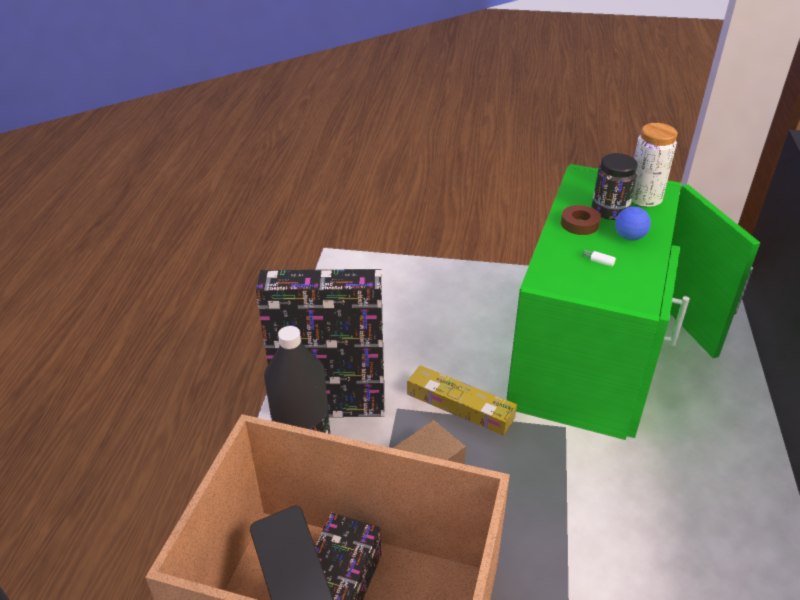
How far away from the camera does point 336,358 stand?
127.6 cm

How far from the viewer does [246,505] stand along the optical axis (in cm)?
113.5

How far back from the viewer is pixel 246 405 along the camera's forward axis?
7.703ft

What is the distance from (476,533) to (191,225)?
7.568 feet

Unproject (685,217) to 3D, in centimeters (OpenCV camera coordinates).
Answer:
(54.0, -15.6, 146.0)

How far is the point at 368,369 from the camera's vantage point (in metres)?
1.293

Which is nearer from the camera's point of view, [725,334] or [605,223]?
[605,223]

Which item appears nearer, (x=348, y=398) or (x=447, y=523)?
(x=447, y=523)

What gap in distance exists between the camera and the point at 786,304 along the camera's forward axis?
53.85 inches

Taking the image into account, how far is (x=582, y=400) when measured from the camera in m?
1.305

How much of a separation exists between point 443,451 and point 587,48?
378.0 centimetres

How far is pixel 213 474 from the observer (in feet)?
3.294

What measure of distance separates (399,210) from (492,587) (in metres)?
2.210

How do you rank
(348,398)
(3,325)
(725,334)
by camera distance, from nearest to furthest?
(348,398) → (725,334) → (3,325)

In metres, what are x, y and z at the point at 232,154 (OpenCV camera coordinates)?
(-0.768, -0.667, 3.536)

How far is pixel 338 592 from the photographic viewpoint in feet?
3.377

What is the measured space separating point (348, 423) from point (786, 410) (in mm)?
755

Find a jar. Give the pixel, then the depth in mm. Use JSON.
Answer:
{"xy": [653, 163], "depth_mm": 1328}
